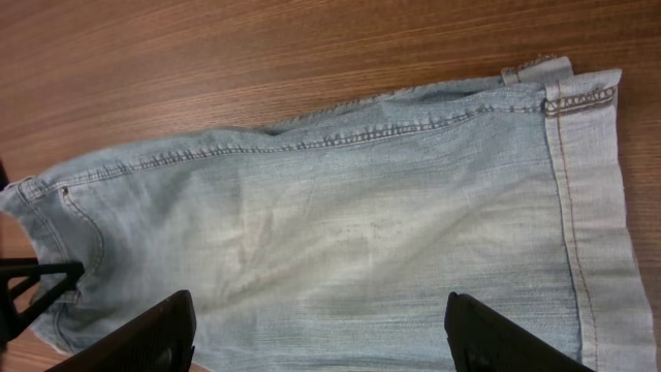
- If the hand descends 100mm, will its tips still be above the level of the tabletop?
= yes
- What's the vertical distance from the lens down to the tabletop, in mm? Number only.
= 259
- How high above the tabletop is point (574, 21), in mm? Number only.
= 0
